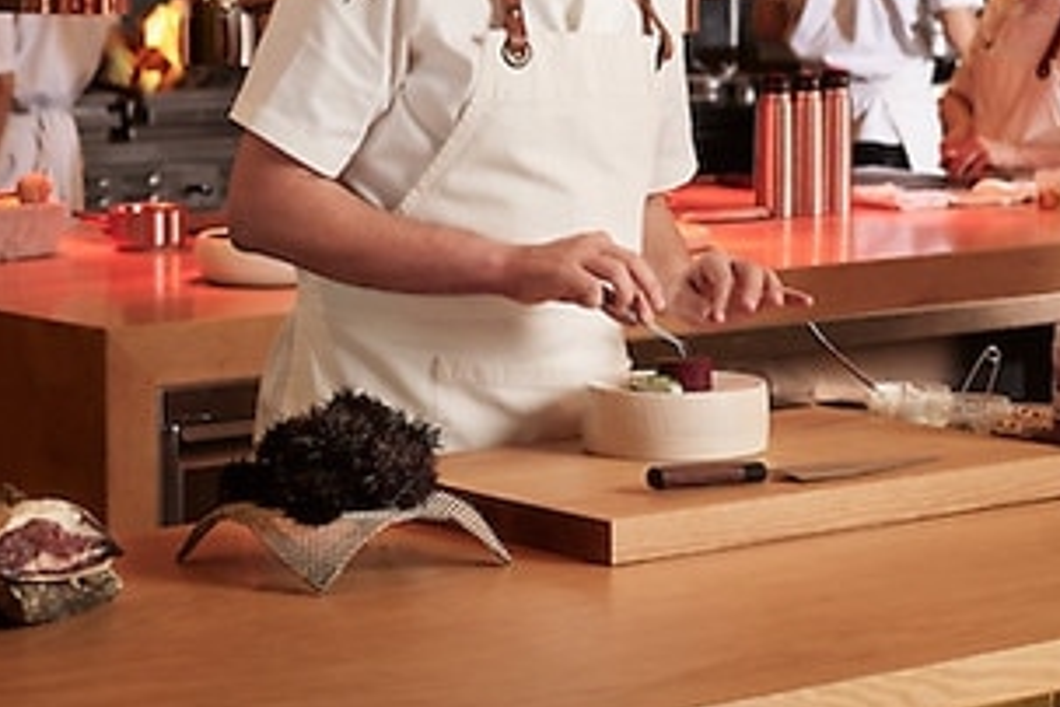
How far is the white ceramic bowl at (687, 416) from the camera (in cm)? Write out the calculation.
Endpoints: (580, 424), (771, 412)
True size ≈ 21.3 cm
Apparent size = √((771 − 580)² + (424 − 412)²) = 191 px
Focal length ≈ 3530 px
Depth = focal length × true size ÷ apparent size = 3530 × 21.3 ÷ 191 = 393.7 cm
